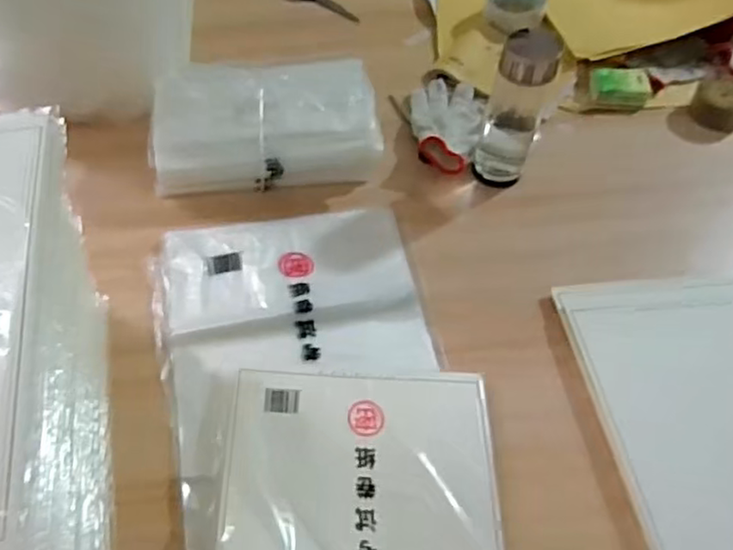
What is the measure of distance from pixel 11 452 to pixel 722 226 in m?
0.89

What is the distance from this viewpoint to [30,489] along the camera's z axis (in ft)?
1.14

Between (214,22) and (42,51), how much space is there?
310mm

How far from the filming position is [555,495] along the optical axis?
2.178 ft

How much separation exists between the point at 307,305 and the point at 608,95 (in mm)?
554

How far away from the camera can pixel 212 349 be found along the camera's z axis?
718 millimetres

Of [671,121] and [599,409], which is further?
[671,121]

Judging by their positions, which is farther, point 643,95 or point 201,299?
point 643,95

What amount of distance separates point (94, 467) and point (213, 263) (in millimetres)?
289

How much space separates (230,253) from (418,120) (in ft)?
1.13

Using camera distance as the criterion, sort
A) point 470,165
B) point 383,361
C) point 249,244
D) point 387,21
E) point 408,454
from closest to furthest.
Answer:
1. point 408,454
2. point 383,361
3. point 249,244
4. point 470,165
5. point 387,21

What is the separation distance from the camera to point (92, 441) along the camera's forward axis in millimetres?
607

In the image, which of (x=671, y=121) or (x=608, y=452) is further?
(x=671, y=121)

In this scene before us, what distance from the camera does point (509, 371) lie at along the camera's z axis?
2.438 ft

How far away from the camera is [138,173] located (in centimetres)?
92.6

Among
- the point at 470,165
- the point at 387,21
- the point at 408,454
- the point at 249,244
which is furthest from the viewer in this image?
the point at 387,21

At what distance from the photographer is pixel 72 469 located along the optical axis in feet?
1.71

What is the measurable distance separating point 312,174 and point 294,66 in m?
0.15

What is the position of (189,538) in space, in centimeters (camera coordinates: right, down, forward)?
(-16.6, 24.7, 58.7)

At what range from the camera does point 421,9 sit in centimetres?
112.0

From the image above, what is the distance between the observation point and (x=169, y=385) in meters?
0.69

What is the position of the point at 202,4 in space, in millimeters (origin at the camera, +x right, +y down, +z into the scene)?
(-289, -470, 1146)

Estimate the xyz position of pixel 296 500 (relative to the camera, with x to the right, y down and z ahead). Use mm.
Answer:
(-67, 213, 607)
